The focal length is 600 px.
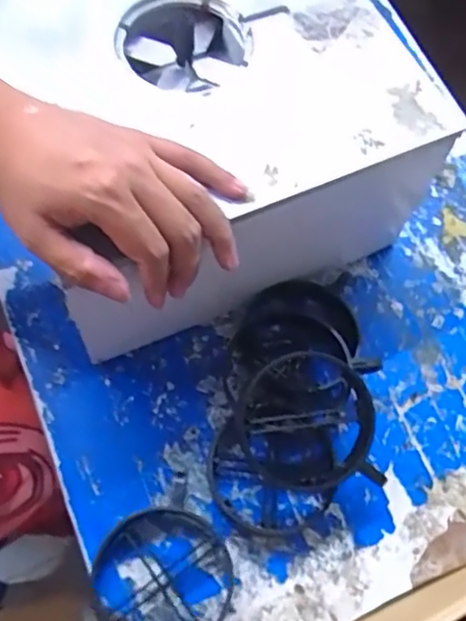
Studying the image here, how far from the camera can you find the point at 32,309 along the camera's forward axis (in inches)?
20.62

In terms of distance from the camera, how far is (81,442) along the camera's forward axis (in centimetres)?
48.0

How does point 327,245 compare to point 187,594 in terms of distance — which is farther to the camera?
point 327,245

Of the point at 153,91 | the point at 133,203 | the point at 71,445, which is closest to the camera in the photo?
the point at 133,203

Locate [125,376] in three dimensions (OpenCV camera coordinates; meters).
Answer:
(-0.090, 0.056, 0.504)

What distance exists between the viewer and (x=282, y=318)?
0.506 m

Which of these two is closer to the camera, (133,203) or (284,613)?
(133,203)

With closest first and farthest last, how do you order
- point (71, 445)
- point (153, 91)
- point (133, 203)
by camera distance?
point (133, 203)
point (153, 91)
point (71, 445)

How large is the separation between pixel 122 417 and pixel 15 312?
13.3cm

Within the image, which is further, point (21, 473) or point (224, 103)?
point (21, 473)

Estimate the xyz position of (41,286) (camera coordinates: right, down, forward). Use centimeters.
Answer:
(-16.9, -2.1, 53.4)

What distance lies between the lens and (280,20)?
1.535 feet

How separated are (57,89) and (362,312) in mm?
312

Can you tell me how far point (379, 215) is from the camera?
0.509 metres

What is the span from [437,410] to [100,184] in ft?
1.126

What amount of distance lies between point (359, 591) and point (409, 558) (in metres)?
0.047

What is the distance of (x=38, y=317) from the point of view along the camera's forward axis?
0.521m

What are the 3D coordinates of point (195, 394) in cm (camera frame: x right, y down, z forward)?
(-3.1, 7.0, 50.4)

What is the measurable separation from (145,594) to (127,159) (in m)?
0.306

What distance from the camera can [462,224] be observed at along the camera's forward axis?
58.8 cm

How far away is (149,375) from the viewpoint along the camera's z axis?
0.509m

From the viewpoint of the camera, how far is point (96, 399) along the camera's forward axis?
1.629 ft
